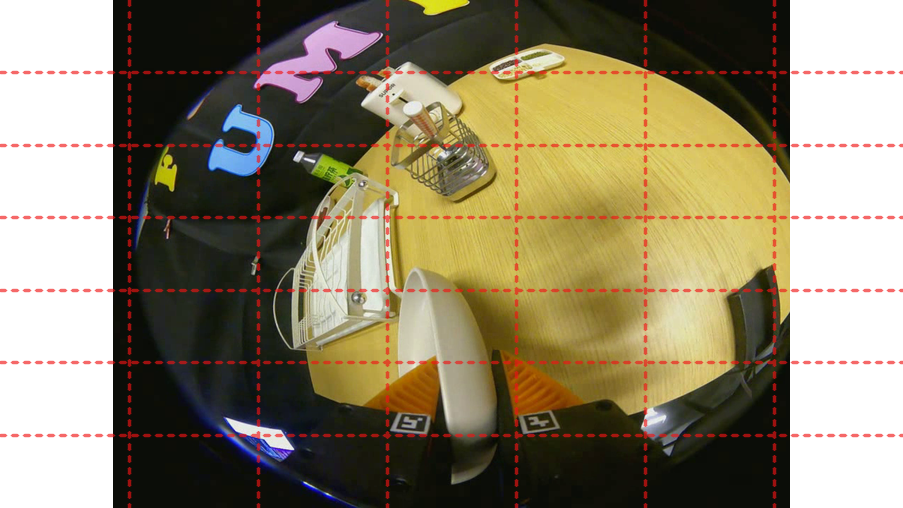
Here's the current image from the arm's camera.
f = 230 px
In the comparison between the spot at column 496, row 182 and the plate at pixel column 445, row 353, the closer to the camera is the plate at pixel column 445, row 353.
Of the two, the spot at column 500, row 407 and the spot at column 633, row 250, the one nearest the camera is the spot at column 500, row 407.
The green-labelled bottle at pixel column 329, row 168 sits 456 mm from the camera.
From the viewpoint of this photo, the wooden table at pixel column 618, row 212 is 147 mm away.
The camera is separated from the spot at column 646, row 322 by 109 mm.
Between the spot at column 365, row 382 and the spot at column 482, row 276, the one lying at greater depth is the spot at column 365, row 382.
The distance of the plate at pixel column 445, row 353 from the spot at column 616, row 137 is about 257 mm.
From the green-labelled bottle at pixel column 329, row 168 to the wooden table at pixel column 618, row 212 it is 559 mm.
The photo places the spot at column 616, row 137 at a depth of 158 mm.
